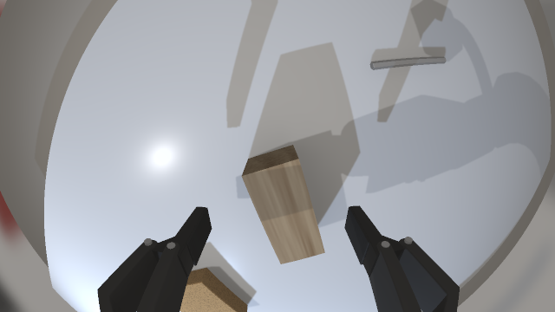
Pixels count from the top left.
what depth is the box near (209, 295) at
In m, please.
0.169 m.
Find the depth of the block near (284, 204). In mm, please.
122 mm.
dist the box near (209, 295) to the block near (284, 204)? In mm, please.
148 mm.
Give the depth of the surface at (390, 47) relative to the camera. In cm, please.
12.4 cm.
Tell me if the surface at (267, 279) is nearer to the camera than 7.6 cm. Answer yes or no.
No.
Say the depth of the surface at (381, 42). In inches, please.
4.9 in.
